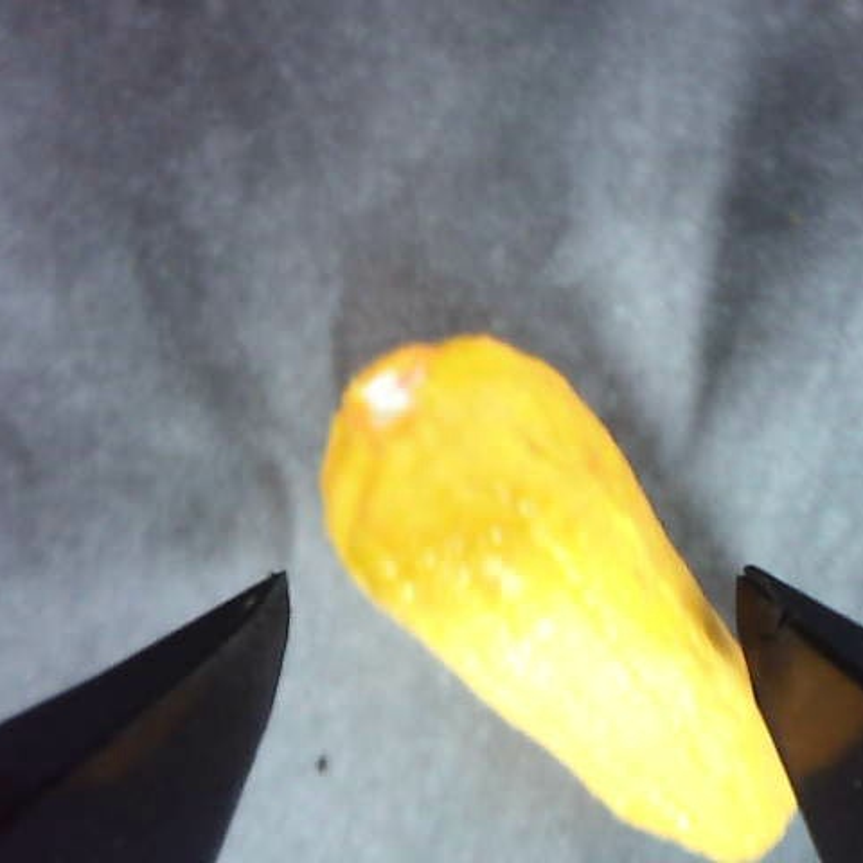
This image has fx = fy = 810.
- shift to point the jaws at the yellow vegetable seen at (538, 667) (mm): 3 to the right and 2 down
